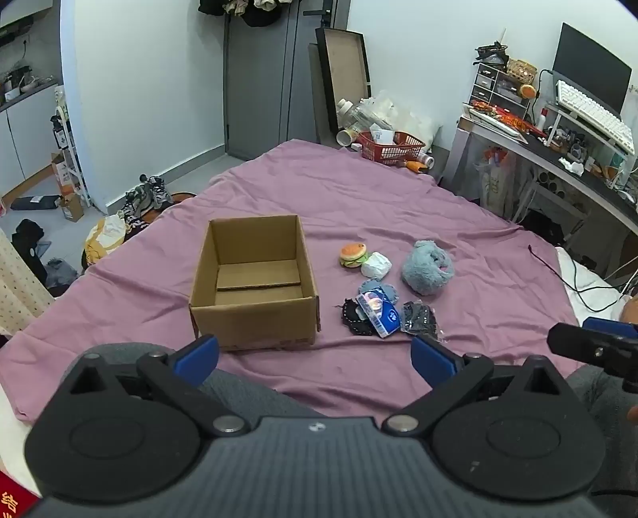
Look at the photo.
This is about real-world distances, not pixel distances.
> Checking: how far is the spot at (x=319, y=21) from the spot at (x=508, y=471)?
149.6 cm
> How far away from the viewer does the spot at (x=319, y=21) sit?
100.3 cm
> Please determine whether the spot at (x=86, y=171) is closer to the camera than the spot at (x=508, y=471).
No
